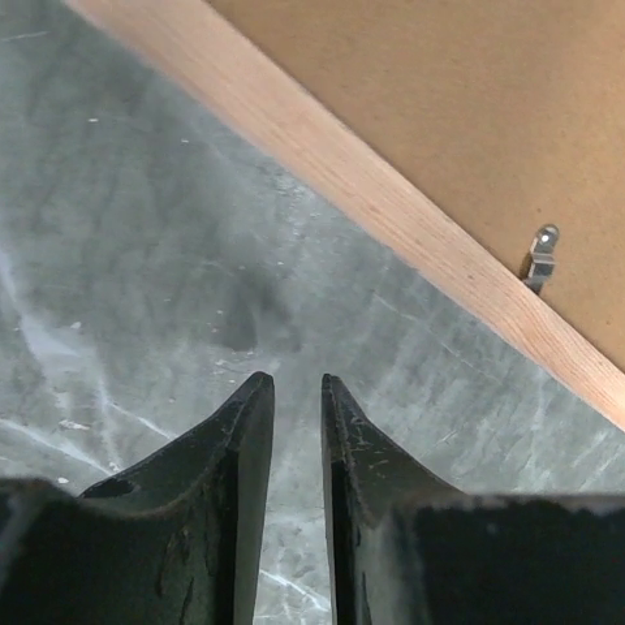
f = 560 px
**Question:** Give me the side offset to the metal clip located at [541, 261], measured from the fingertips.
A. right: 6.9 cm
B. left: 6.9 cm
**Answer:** A. right: 6.9 cm

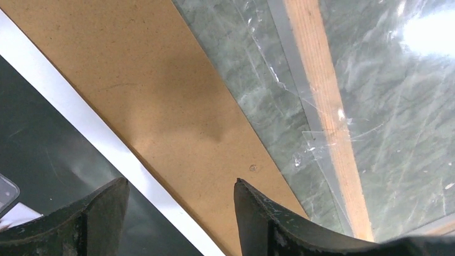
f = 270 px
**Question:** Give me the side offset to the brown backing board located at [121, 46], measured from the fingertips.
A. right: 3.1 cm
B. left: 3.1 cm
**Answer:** B. left: 3.1 cm

